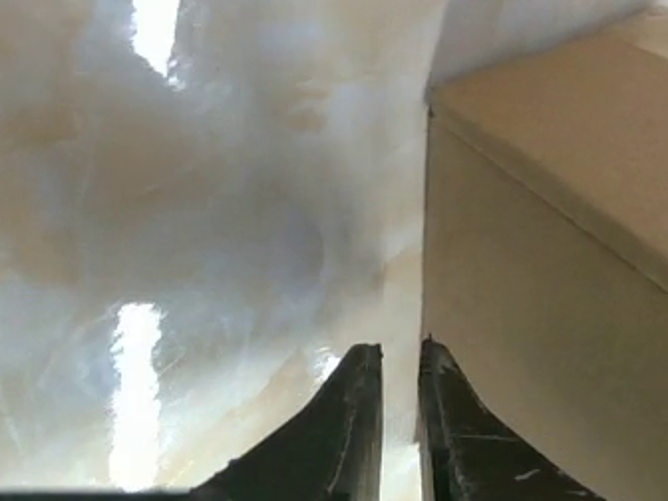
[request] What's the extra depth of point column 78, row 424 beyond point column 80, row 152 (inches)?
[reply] My estimate is 1.1 inches.
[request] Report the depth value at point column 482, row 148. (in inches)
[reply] 5.0 inches from the camera.
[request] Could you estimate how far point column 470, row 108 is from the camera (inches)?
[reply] I'd estimate 5.1 inches.
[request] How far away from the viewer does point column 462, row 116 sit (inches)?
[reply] 5.1 inches or so.
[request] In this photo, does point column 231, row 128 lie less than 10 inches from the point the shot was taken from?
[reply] Yes
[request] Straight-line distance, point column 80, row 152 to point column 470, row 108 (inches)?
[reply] The distance is about 2.4 inches.
